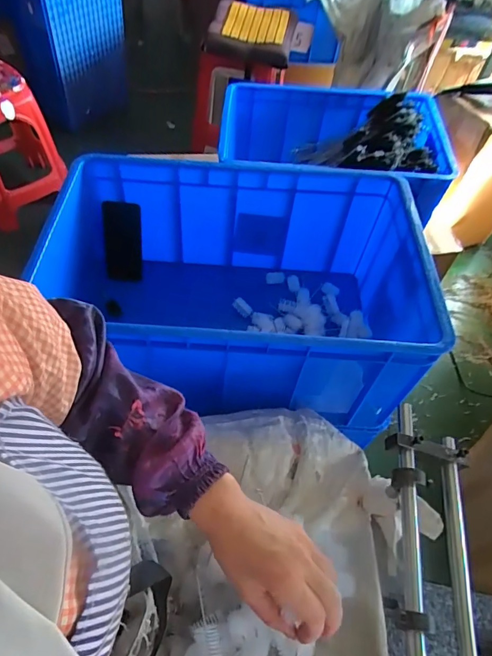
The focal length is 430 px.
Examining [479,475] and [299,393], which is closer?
[299,393]

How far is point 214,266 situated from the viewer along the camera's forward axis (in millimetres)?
1011

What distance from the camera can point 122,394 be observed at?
36.4 cm

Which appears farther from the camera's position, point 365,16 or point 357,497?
point 365,16

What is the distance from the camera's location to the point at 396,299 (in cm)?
78.4

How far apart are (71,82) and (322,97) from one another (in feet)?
4.839

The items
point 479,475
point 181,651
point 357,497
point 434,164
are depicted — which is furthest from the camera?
point 434,164

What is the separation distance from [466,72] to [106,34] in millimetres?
1606

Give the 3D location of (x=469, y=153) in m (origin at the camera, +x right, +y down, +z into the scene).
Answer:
(0.714, -0.549, 1.519)

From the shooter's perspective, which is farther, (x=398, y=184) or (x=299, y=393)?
(x=398, y=184)

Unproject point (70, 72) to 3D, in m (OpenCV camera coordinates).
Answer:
(-0.885, -1.244, 2.200)

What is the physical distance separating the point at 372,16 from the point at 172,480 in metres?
2.096

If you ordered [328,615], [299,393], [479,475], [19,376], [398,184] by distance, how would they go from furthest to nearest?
[479,475], [398,184], [299,393], [328,615], [19,376]

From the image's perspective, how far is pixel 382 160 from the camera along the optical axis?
117.7 cm

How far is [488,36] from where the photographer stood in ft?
5.522

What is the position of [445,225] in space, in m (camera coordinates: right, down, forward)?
(0.725, -0.361, 1.693)

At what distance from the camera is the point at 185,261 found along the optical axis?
1.014 meters

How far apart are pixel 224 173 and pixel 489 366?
118.7cm

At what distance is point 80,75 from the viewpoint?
2.232m

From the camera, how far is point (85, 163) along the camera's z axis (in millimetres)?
827

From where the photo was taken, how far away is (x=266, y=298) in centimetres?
94.6

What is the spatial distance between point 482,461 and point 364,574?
78.0 centimetres

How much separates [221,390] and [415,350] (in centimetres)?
28.4
